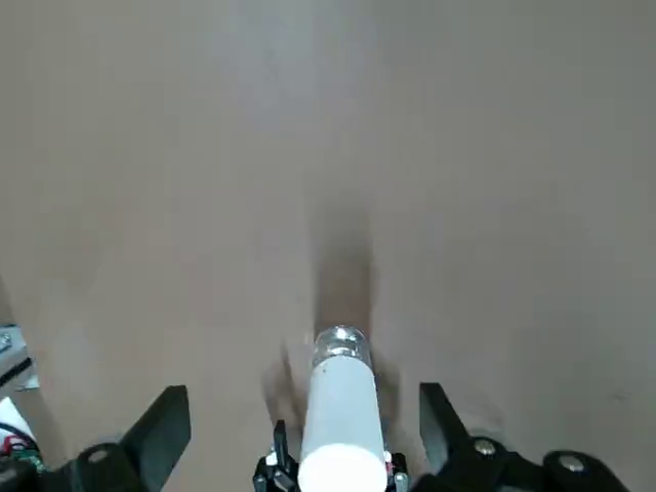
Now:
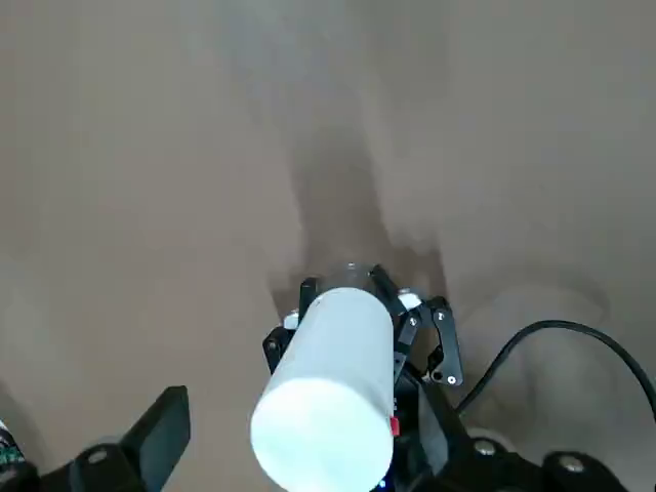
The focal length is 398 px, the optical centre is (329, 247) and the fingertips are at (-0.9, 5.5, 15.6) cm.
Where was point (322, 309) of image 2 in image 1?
[328, 377]
